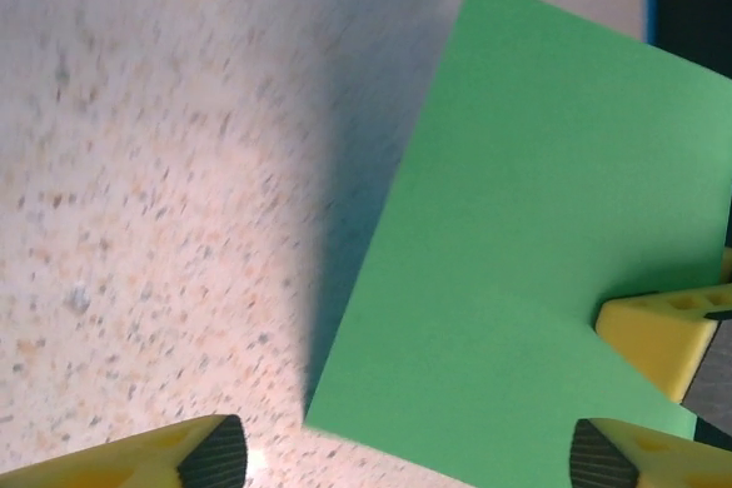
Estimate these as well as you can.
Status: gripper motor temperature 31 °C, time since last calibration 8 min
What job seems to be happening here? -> Handling a flat green sheet
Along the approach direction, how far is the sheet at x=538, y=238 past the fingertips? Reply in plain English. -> Still 4.2 inches.
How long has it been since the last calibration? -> It has been 8 minutes since the last calibration.
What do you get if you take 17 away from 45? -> Taking 17 away from 45 leaves 28.
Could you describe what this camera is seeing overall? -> A flat green piece that looks like paper or card lies at an angle above a pale, speckled surface. Yellow gripper-like fingers with dark ridged pads poke in at the bottom corners, and another yellow piece with a grey part touches the green at the right.
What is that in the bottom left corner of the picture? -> A yellow gripper finger with a dark ridged pad
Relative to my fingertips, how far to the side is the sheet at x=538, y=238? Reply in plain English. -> Close to 2.0 inches right.
